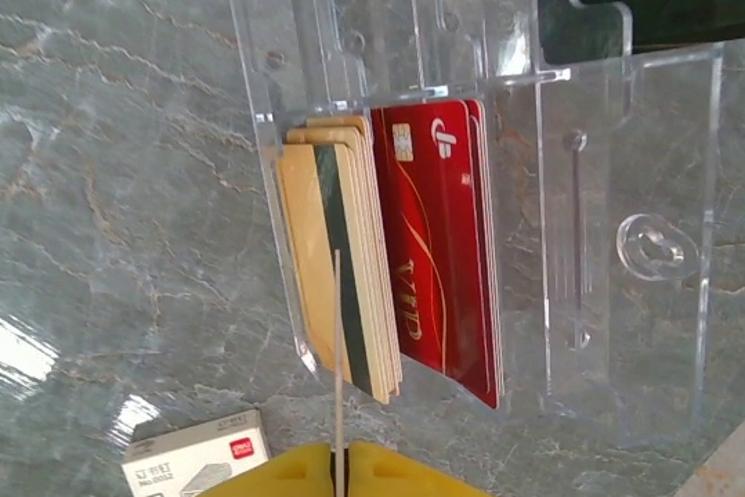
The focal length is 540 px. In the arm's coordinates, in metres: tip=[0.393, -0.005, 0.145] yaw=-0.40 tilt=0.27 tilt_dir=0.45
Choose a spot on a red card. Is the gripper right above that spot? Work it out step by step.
Red card: at (429, 195)
Spot straight below the gripper: (287, 276)
Error right in the picture: about 0.037 m
Error up in the picture: about 0.038 m
Picture right, in the arm's axes = (cos(yaw), sin(yaw)) = (cos(-0.40), sin(-0.40)) = (0.921, -0.389)
Picture up, in the arm's axes = (-sin(yaw), cos(yaw)) = (0.389, 0.921)
Move = error right * picture right + error up * picture up = 0.037 * (0.921, -0.389) + 0.038 * (0.389, 0.921) = (0.049, 0.021) m
New position = tip + move = (0.393, -0.005) + (0.049, 0.021) = (0.442, 0.016) m
Distance to move = sqrt(0.049^2 + 0.021^2) = 0.053 m
Lined up (within 0.02 m)? 0.053 >= 0.02, so no
